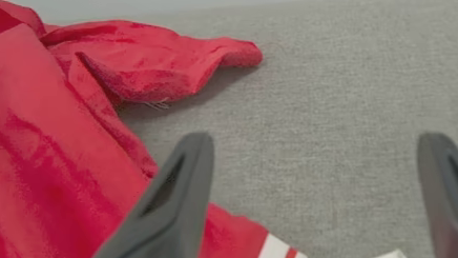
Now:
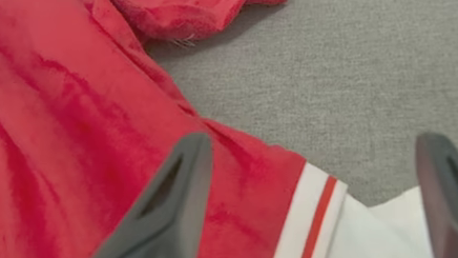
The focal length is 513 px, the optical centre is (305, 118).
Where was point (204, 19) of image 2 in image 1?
[177, 82]
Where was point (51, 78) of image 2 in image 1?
[25, 139]
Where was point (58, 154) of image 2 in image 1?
[26, 220]
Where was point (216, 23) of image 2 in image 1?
[190, 86]
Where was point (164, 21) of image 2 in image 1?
[138, 85]
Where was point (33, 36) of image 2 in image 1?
[8, 97]
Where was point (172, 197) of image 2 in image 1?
on the gripper
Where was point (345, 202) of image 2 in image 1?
out of view
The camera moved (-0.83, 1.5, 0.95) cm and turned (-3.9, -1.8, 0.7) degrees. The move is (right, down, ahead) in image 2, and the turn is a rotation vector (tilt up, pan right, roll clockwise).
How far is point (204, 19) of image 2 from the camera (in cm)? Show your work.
Match in image 1: (177, 82)
Lens distortion: small
Without the rotation = (177, 82) rotated by (3.9, 1.8, -0.7) degrees = (193, 49)
Shift in y = 49 - 19 = 30 px
Pixels from centre = 49 - 118 = -69 px
Depth = (focal length * move down - pixels from centre * move ahead) / shift = (513 * 1.5 - (-69) * 0.95) / 30 = (769.5 - (-65.55)) / 30 = 835.05 / 30 = 27.8 cm
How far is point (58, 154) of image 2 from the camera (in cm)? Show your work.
Match in image 1: (26, 220)
Lens distortion: small
Without the rotation = (26, 220) rotated by (3.9, 1.8, -0.7) degrees = (51, 186)
Shift in y = 186 - 154 = 32 px
Pixels from centre = 186 - 118 = 68 px
Depth = (focal length * move down - pixels from centre * move ahead) / shift = (513 * 1.5 - 68 * 0.95) / 32 = (769.5 - 64.6) / 32 = 704.9 / 32 = 22.0 cm
